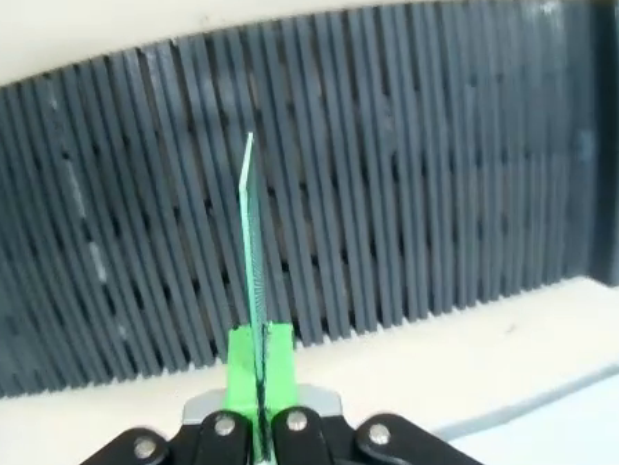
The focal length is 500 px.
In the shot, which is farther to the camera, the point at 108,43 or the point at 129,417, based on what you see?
the point at 129,417

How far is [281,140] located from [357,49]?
0.191ft

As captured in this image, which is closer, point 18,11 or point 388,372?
point 18,11

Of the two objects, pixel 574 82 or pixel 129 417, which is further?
pixel 129 417

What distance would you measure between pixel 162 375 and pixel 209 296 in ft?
0.22

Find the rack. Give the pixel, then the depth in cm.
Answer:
(427, 165), 25.6 cm

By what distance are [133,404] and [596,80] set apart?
1.138 feet

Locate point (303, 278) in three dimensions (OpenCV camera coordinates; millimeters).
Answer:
(-3, 25, 271)

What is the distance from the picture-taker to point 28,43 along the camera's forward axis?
0.713 ft

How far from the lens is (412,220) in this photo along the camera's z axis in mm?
267

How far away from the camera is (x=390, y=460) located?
9.2 centimetres

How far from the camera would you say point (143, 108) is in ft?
0.73

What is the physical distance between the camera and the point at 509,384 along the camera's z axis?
0.35 m

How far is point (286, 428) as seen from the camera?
101mm

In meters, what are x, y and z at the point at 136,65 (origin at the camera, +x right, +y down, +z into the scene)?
(-0.080, -0.078, 0.214)

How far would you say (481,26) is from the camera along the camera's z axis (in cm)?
23.5

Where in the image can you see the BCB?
(250,235)

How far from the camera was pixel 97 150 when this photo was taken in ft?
0.75

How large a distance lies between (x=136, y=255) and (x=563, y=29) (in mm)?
263
